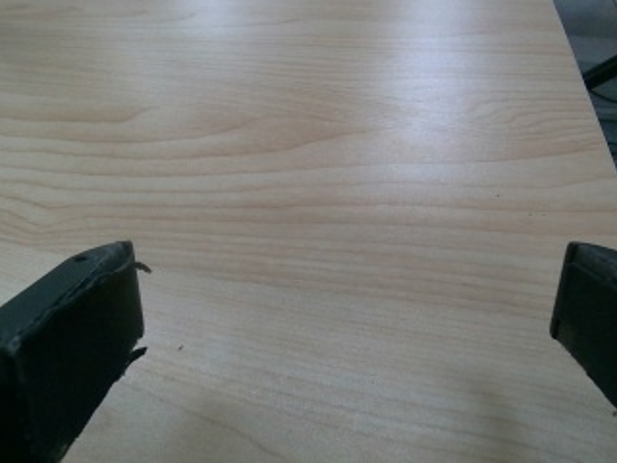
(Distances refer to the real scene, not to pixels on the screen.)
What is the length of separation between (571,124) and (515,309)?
10.1 centimetres

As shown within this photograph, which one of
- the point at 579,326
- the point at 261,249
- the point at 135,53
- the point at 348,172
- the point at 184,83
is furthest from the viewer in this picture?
the point at 135,53

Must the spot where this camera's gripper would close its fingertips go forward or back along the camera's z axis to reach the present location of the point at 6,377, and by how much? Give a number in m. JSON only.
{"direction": "back", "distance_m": 0.058}

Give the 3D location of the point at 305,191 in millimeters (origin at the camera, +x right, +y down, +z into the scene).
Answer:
(-1, -15, 158)

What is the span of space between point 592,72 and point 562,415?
4.439 ft

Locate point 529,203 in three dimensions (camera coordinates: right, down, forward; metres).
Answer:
(0.079, -0.010, 0.150)

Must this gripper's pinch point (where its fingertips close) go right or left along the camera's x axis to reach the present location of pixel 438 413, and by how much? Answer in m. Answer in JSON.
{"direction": "right", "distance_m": 0.023}

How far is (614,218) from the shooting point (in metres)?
0.144

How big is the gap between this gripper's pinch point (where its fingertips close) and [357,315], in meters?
0.023

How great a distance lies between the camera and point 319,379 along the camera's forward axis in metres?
0.113

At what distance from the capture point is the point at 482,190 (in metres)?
0.155

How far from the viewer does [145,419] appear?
0.355 feet

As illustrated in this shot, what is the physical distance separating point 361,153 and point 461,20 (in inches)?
5.23

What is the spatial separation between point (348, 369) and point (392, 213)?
6.0 centimetres

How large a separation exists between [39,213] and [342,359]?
12.4cm

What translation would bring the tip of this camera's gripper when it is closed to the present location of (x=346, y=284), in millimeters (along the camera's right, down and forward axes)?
(2, 10, 19)

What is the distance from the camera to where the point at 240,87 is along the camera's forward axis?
0.204 metres

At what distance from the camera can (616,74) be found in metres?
1.119

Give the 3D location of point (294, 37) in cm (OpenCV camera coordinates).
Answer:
(-0.8, -10.9, 23.4)

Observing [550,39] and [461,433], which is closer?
[461,433]

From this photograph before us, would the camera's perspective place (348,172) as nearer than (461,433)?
No

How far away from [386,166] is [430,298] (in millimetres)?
59

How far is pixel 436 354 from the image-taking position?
0.116 metres

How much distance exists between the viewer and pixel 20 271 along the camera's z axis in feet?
0.459

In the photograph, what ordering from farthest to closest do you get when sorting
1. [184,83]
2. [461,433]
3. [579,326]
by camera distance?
[184,83], [461,433], [579,326]

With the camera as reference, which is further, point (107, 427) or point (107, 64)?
point (107, 64)

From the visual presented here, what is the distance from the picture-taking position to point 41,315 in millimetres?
61
